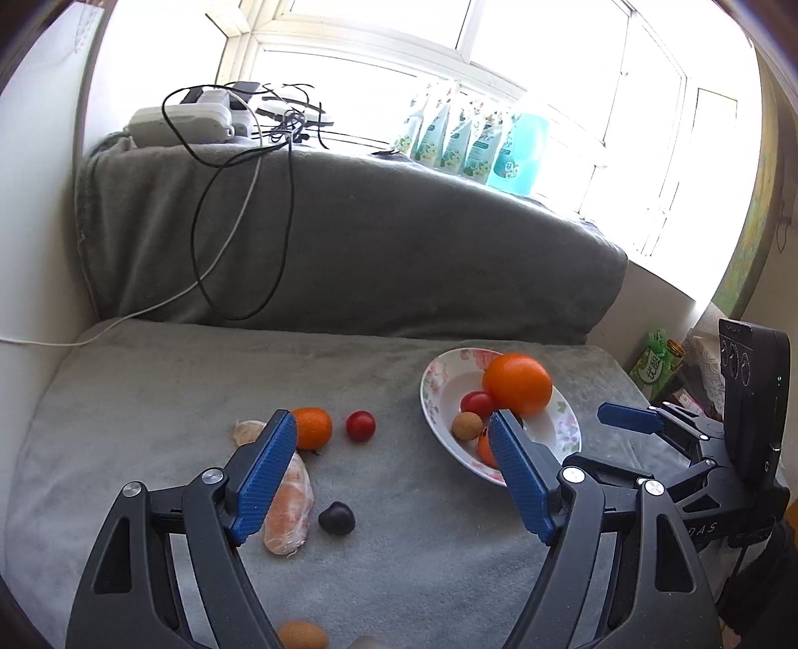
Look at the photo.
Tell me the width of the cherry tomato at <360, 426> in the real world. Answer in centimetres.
2.5 centimetres

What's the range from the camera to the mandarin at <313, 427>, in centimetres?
21.8 centimetres

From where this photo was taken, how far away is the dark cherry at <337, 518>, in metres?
0.174 metres

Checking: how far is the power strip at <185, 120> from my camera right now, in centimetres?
20.0 centimetres

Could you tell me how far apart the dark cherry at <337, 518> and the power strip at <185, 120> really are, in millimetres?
380 millimetres

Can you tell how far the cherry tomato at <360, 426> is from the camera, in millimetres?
241 millimetres

